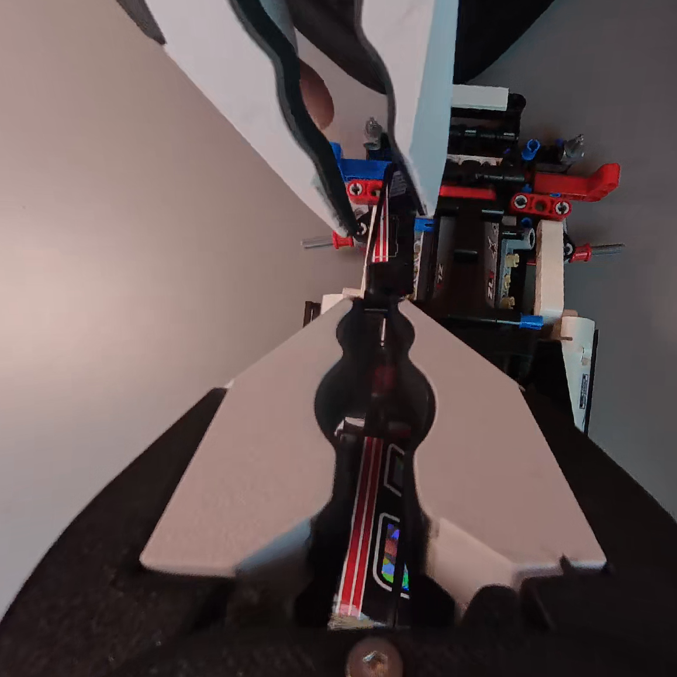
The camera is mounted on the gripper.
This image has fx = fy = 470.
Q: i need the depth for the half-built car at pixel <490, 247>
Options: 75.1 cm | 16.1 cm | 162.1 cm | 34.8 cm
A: 16.1 cm
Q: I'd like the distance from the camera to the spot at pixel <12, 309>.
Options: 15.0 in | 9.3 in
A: 9.3 in
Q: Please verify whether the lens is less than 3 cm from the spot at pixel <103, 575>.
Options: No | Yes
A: No
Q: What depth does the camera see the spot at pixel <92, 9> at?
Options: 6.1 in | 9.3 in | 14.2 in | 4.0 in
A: 9.3 in
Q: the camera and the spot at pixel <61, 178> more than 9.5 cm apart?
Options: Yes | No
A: Yes
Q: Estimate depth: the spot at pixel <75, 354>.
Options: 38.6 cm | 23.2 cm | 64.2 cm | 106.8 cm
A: 23.2 cm
